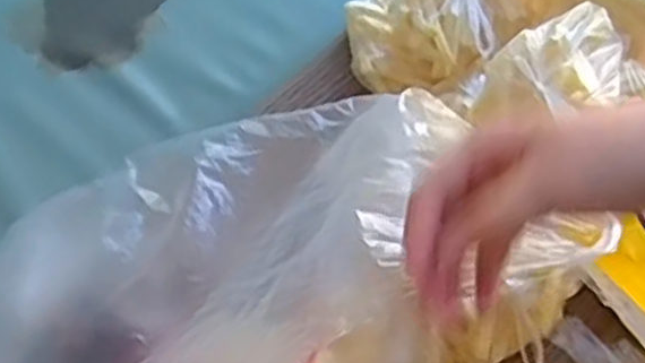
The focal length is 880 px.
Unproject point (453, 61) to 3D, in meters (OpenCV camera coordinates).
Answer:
(0.103, -0.094, 0.674)

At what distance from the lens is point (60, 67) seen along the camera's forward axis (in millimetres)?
1132

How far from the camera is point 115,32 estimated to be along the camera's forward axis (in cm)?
114.5

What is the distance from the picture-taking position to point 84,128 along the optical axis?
109.9cm

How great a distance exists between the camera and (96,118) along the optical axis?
1.102 metres

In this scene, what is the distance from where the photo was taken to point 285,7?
1150mm

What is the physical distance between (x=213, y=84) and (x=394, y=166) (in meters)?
0.661

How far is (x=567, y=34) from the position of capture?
58.7 cm

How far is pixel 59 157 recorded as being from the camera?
1.088 m

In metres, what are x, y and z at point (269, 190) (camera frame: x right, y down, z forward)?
(-0.033, 0.005, 0.580)

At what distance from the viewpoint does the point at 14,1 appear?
1183mm

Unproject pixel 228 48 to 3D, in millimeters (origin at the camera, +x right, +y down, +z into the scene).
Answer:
(-119, -172, 1125)

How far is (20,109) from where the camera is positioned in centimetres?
111.4

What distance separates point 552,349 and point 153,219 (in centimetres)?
30.6

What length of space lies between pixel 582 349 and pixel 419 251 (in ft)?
1.083

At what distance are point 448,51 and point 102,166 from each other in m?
0.552
